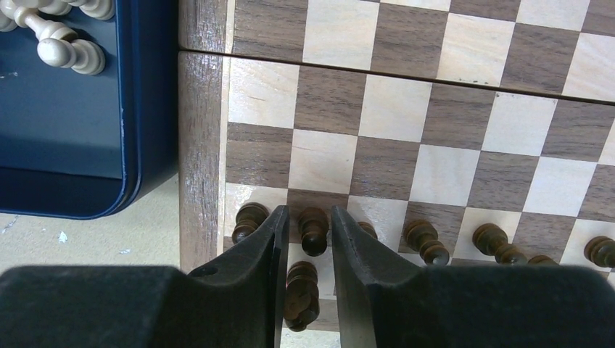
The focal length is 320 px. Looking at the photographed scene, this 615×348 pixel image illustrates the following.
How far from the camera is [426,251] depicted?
0.144m

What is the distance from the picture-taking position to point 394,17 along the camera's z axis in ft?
0.446

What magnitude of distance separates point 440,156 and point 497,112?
0.109 feet

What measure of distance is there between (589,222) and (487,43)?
0.366 feet

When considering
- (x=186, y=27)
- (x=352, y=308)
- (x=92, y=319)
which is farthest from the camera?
(x=186, y=27)

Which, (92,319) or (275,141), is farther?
(275,141)

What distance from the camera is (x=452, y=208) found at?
0.530 ft

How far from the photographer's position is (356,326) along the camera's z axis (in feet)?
0.229

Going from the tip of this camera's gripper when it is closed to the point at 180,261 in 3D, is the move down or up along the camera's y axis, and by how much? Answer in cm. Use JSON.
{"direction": "down", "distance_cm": 2.9}

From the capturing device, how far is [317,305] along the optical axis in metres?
0.142

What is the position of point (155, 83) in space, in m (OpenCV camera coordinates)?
(-0.064, -0.039, 0.126)

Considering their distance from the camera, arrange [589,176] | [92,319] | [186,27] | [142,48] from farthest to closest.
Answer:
[589,176], [186,27], [142,48], [92,319]

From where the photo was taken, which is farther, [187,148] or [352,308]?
[187,148]

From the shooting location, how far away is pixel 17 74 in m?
0.161

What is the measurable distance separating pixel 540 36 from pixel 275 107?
12.3 cm

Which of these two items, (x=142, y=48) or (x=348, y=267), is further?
(x=142, y=48)

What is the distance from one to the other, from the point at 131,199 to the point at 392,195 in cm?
11.8

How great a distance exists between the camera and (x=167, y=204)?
0.604ft

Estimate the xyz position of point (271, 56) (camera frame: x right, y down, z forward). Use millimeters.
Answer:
(-18, -54, 139)

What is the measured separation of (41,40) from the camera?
0.435 feet

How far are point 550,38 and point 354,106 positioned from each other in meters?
0.093

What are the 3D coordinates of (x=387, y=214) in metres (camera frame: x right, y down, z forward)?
(0.038, 0.018, 0.161)

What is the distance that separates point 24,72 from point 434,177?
0.216 meters

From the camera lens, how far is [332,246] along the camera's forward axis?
149mm

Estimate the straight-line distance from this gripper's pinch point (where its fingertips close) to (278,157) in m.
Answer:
0.030

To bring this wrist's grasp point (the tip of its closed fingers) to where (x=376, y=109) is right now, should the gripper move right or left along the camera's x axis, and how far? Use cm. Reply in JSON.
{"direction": "right", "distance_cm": 3.1}

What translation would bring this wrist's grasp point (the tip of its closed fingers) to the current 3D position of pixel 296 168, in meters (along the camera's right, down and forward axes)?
(-0.006, -0.020, 0.004)
